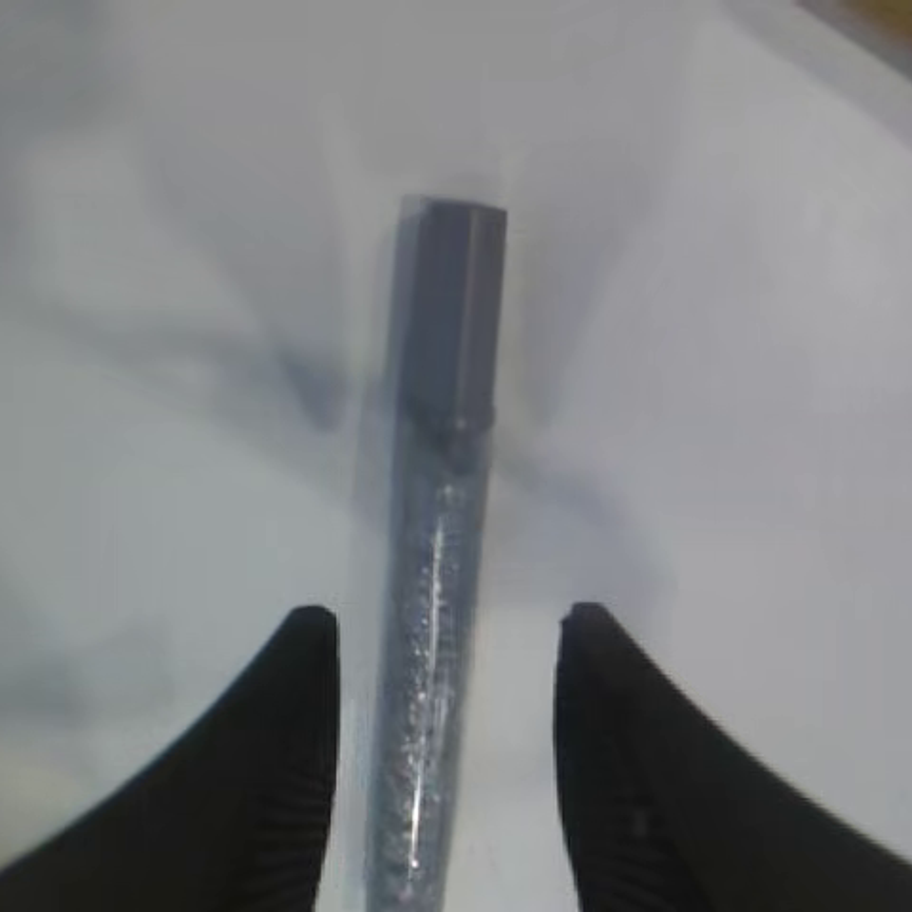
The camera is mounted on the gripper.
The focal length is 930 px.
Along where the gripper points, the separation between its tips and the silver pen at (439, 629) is 29 mm.
